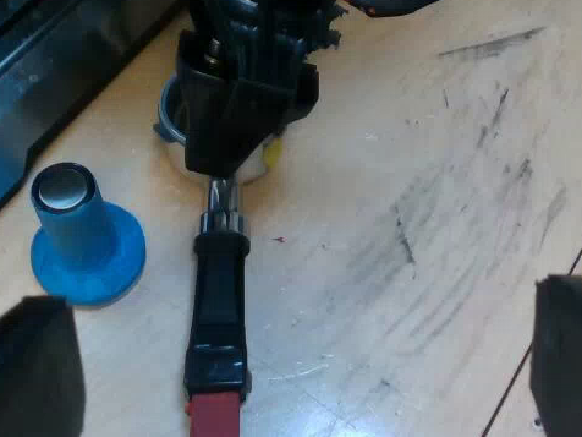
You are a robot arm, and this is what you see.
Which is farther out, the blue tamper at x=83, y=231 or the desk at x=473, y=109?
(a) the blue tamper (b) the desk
(b) the desk
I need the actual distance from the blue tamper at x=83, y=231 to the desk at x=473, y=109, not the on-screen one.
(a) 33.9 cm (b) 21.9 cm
(b) 21.9 cm
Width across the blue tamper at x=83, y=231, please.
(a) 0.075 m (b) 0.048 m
(b) 0.048 m
